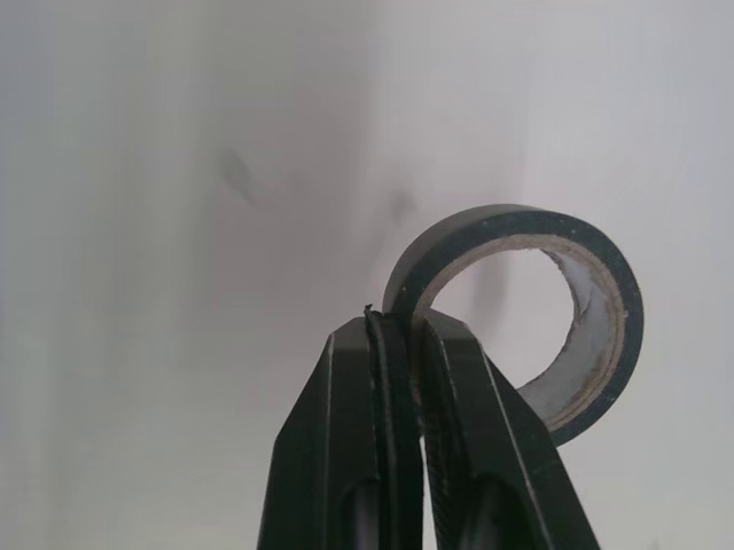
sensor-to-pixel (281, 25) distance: 0.128 meters
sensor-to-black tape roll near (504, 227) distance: 0.084 meters
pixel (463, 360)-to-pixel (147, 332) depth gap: 0.066 meters
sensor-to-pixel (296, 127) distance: 0.132 meters
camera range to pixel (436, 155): 0.135 meters
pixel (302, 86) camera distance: 0.131 meters
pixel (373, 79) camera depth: 0.131 meters
